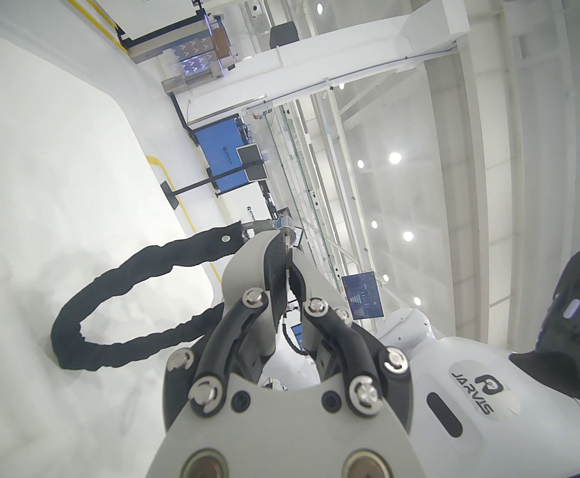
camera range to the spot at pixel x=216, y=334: 0.08 metres
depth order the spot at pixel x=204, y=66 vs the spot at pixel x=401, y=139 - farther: the spot at pixel x=401, y=139
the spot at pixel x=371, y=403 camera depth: 0.06 metres
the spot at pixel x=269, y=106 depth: 3.54 metres
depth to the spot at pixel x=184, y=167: 3.20 metres
